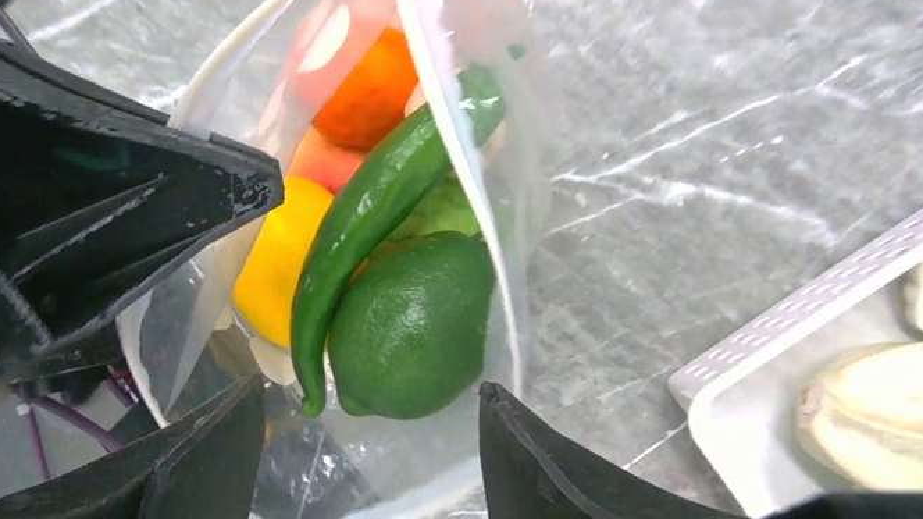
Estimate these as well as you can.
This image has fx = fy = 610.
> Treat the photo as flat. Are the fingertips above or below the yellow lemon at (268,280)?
The fingertips appear below the yellow lemon at (268,280) in the photo.
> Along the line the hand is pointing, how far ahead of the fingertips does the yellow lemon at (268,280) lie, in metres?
Estimated 0.107m.
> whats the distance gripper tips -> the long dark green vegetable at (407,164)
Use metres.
About 0.109m straight-line.
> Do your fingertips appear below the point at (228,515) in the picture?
No.
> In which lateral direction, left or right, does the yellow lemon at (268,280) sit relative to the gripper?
Should be left.
